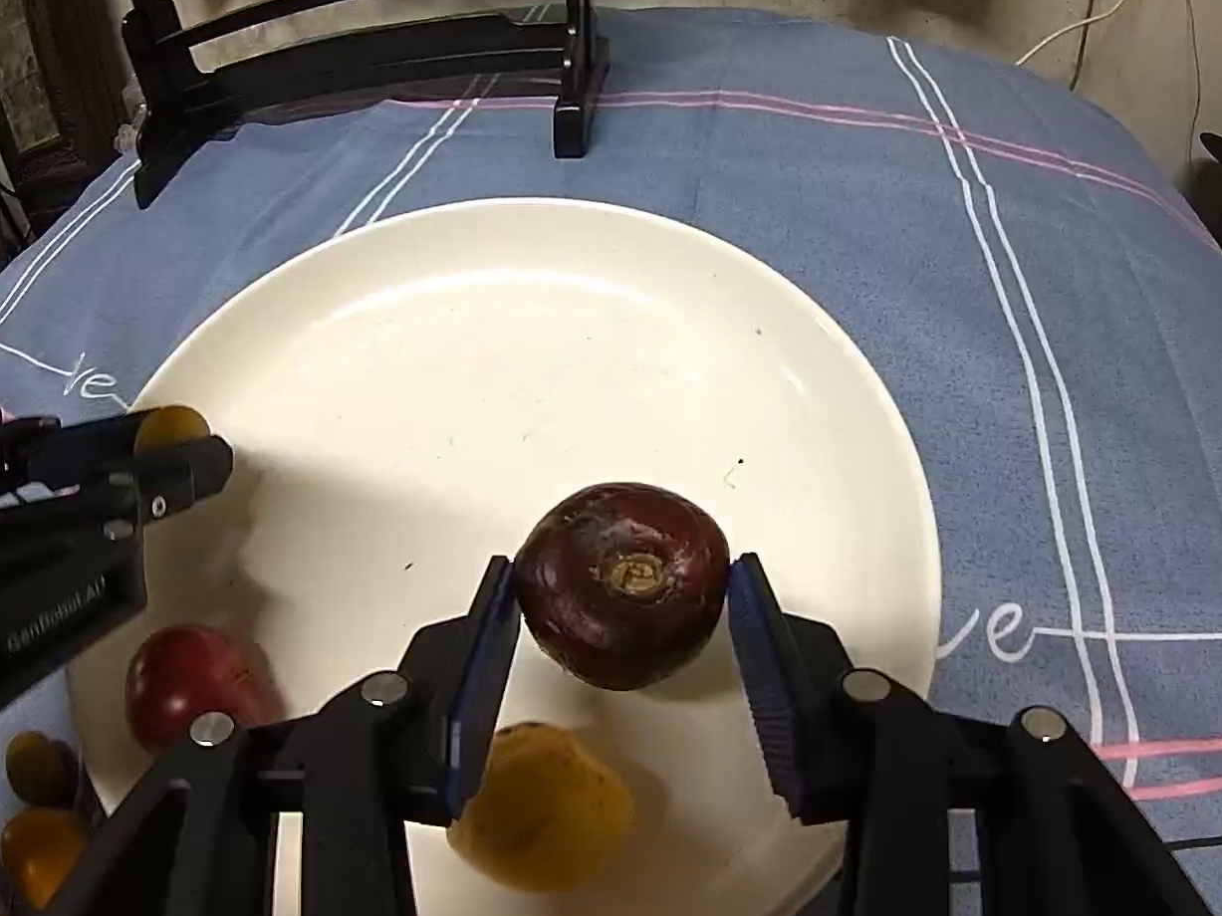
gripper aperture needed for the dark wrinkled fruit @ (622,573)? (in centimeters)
3.9 cm

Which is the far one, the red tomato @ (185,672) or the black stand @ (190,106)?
the black stand

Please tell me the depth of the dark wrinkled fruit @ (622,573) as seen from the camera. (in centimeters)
11.1 cm

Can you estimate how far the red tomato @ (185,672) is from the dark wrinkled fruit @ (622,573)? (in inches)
4.2 in

